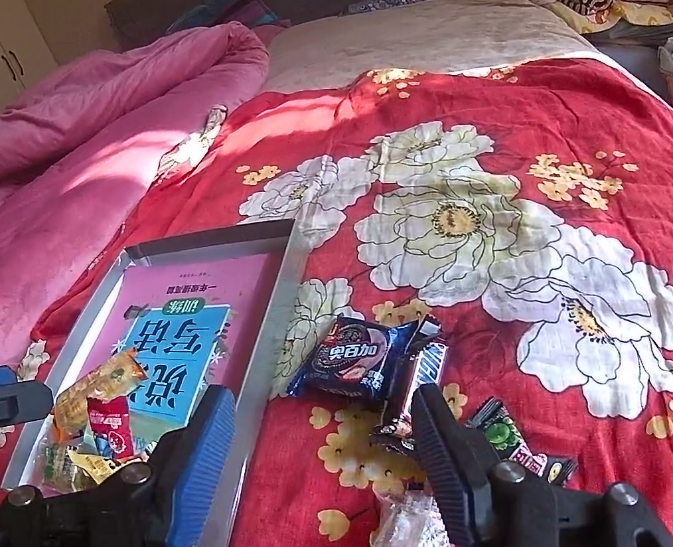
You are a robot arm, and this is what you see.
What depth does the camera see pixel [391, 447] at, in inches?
It's roughly 7.8 inches from the lens.
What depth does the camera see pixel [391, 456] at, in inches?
It's roughly 8.4 inches from the lens.
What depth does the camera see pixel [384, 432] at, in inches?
It's roughly 7.9 inches from the lens.
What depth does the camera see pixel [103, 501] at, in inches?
It's roughly 2.5 inches from the lens.
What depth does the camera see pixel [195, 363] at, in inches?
It's roughly 12.1 inches from the lens.
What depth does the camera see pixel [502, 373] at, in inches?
It's roughly 8.6 inches from the lens.
